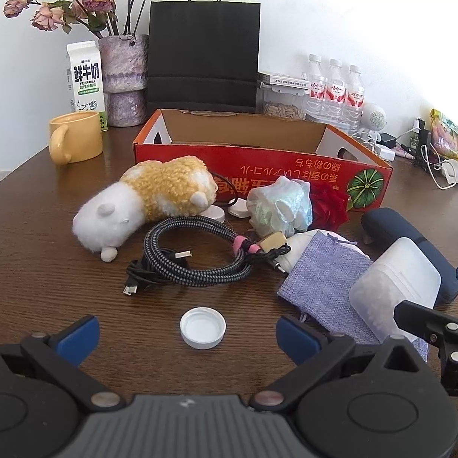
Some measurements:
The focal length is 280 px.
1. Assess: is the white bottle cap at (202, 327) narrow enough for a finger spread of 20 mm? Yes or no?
No
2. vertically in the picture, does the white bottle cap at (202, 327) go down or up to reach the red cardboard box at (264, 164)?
Up
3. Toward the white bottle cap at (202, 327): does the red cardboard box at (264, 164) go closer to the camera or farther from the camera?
Closer
